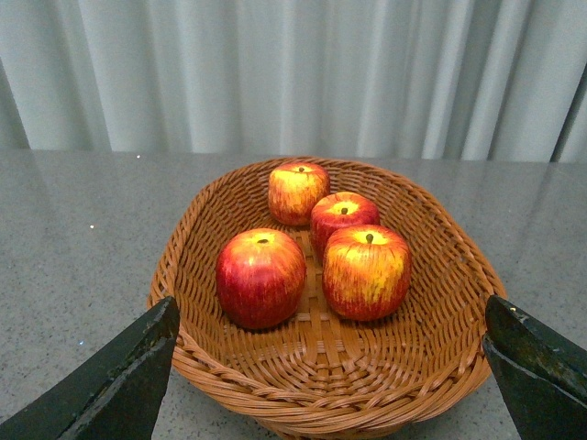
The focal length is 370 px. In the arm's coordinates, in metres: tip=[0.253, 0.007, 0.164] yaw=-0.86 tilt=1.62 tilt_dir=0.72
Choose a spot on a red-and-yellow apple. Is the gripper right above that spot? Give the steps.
Red-and-yellow apple: pixel (261, 263)
Where the gripper would land: below the picture
Gap right in the picture ≈ -0.029 m
Gap up in the picture ≈ 0.135 m
Picture right, in the arm's axes = (cos(yaw), sin(yaw)) = (cos(-0.86), sin(-0.86)) = (0.652, -0.758)
Picture up, in the arm's axes = (-sin(yaw), cos(yaw)) = (0.758, 0.652)
Move = gap right × picture right + gap up × picture up = -0.029 × (0.652, -0.758) + 0.135 × (0.758, 0.652) = (0.083, 0.110) m
Goal = tip + move = (0.253, 0.007) + (0.083, 0.110) = (0.336, 0.117) m
Distance to move = √(0.083² + 0.110²) = 0.138 m
Lined up (within 0.02 m)? 0.138 ≥ 0.02, so no
